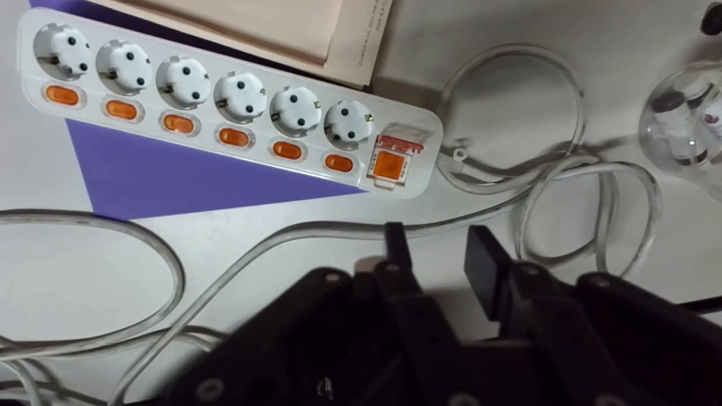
(1) What's the range from the camera to the long white power strip near (207,131)?
Solution: In this image, the depth of the long white power strip near (207,131) is roughly 32.0cm.
(2) how far the big switch near (388,165) from the spot at pixel (668,272)
Solution: The distance separating the big switch near (388,165) and the spot at pixel (668,272) is roughly 32.5cm.
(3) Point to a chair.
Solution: I can't see the chair here.
(4) need distance the spot at pixel (560,331) to the pale wooden tray near (361,45)
Solution: The distance separating the spot at pixel (560,331) and the pale wooden tray near (361,45) is roughly 27.2cm.
(5) Tell me the distance from the viewpoint to the purple sheet near (169,170).
Solution: The distance between the lens and the purple sheet near (169,170) is 36.3cm.
